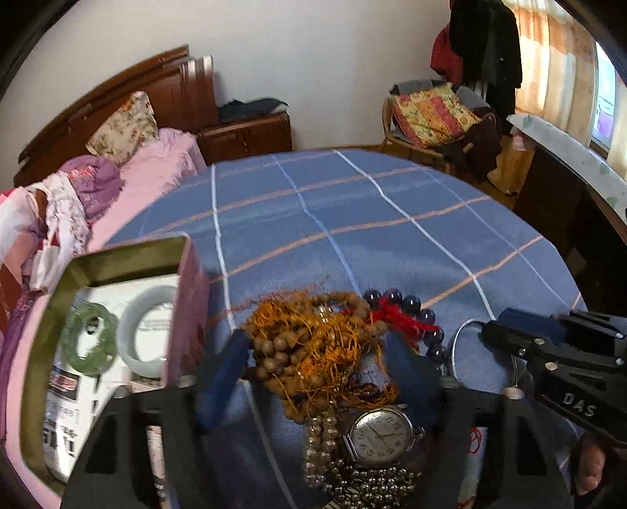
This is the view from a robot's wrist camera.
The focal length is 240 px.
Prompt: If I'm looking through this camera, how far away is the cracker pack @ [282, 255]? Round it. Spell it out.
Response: No cracker pack visible

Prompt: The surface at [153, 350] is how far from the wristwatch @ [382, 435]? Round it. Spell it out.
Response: Sixteen centimetres

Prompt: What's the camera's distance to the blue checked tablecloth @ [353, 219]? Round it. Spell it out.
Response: Twenty-two centimetres

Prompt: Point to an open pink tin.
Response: [118, 333]

